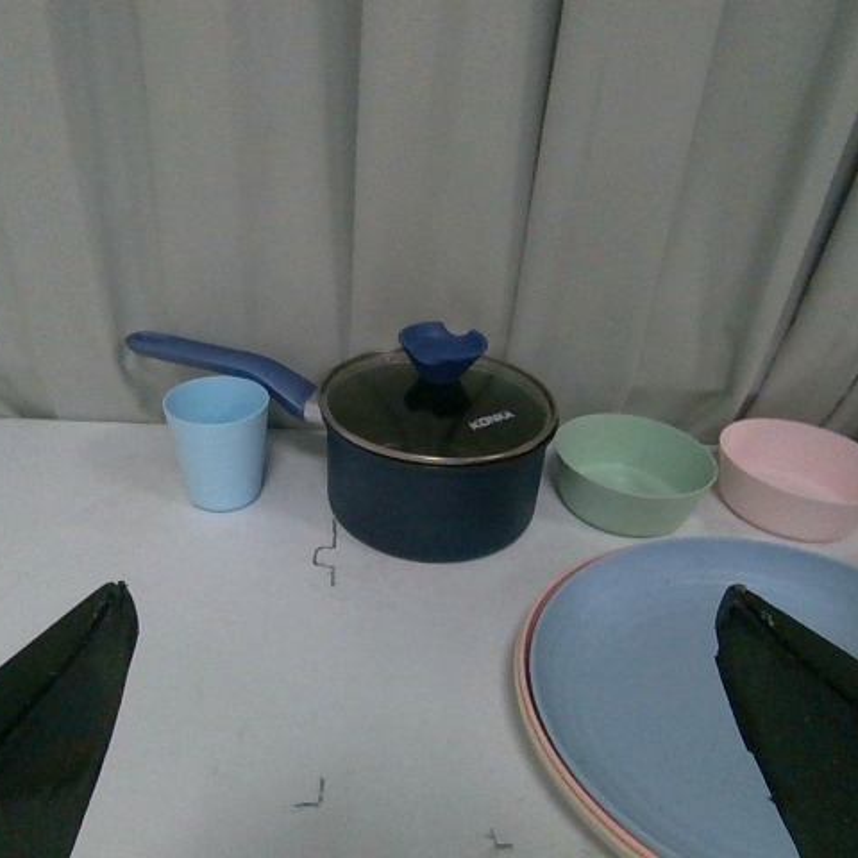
Input: Along the gripper's own up/down axis, how far is the light blue plate at (630, 701) from the gripper's pointing line?
Output: 0.248 m down
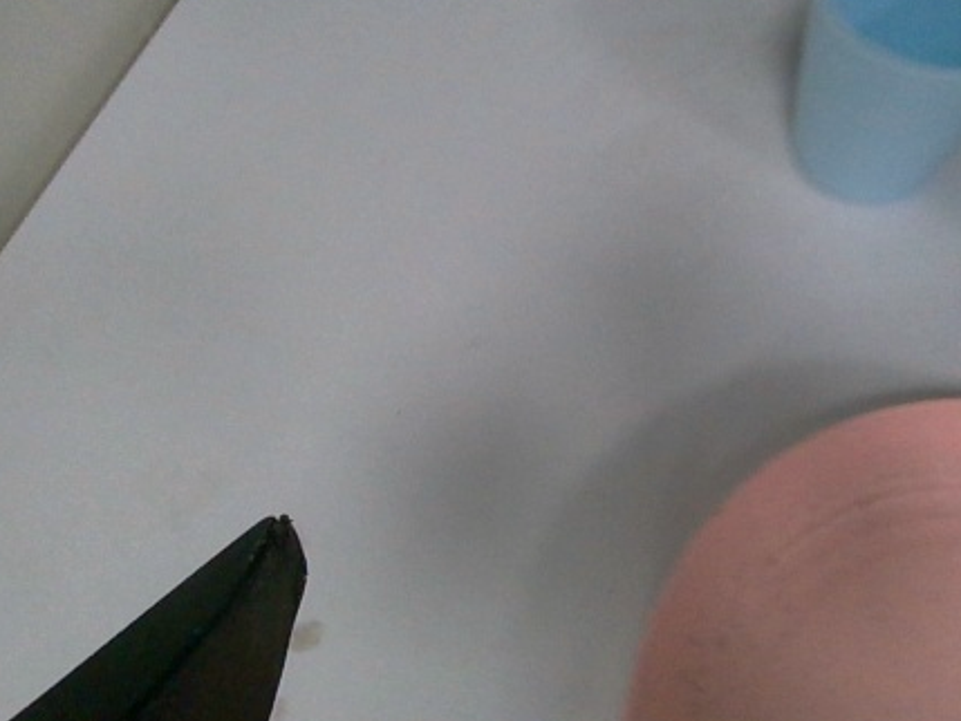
Input: Along the gripper's own up/down axis, how far is the pink plate at (843, 699) from the gripper's pointing line?
Output: 0.162 m down
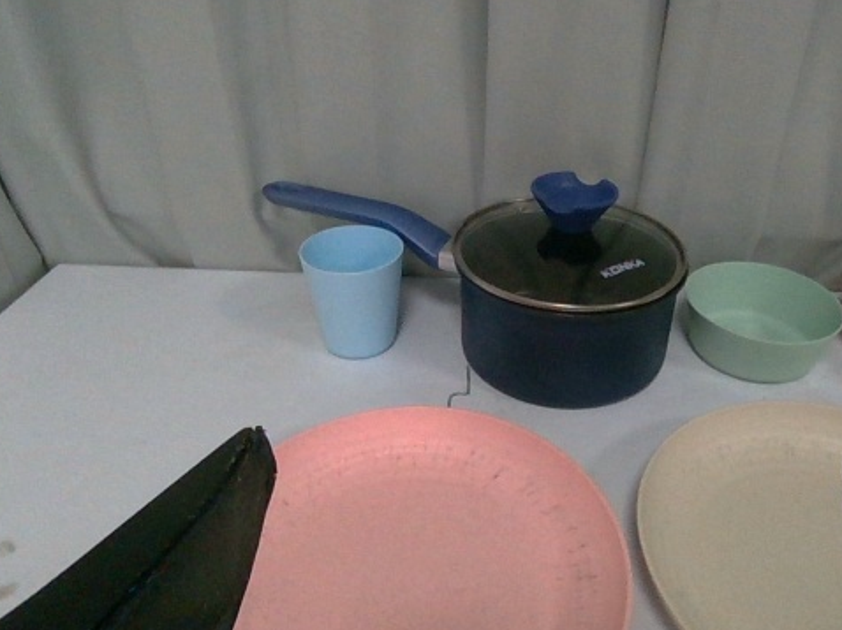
Input: Along the gripper's own up/down axis, how far is the cream-beige plate at (749, 544) from the gripper's pointing line?
Output: 0.254 m down
